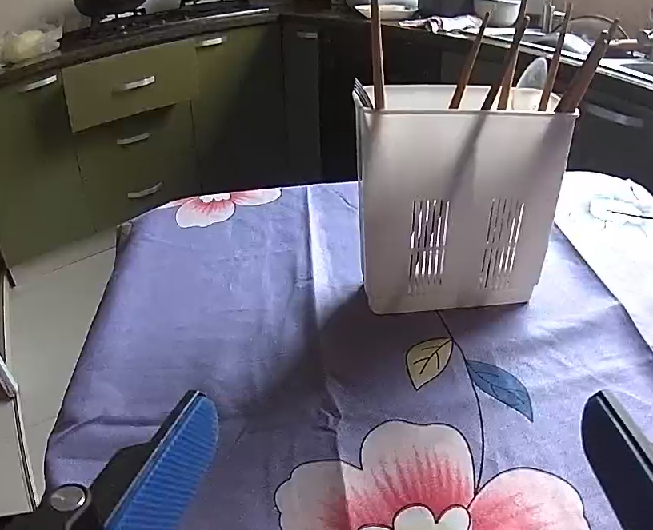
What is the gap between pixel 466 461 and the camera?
0.840 ft

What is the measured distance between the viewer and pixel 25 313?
1542 mm

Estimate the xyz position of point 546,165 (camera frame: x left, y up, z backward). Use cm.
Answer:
(-14.3, 6.7, -29.6)

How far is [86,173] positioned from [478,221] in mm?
1689

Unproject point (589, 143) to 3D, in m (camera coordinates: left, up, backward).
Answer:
(-0.531, 0.253, -0.884)

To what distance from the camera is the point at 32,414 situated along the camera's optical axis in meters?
1.18

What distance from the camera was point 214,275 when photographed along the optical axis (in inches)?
16.64

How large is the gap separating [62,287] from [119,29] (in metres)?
0.99

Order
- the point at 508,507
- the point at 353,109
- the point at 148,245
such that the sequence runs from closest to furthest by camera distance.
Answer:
the point at 508,507 < the point at 148,245 < the point at 353,109

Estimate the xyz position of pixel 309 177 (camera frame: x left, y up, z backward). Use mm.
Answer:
(74, 357, -2009)

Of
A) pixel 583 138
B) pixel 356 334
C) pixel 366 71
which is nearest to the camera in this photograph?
pixel 356 334

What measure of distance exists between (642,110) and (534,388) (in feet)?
2.43

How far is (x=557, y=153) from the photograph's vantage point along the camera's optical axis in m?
0.29

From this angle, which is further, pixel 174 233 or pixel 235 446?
pixel 174 233

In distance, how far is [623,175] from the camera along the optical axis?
2.754ft

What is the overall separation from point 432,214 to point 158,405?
0.726ft

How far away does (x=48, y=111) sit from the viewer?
4.760 ft

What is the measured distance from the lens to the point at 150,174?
180.0 cm

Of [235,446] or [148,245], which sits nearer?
[235,446]

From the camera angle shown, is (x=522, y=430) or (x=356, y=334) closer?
(x=522, y=430)

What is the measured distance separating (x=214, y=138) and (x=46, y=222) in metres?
0.74

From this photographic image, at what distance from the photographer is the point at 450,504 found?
0.769ft

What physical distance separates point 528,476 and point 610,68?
3.031ft
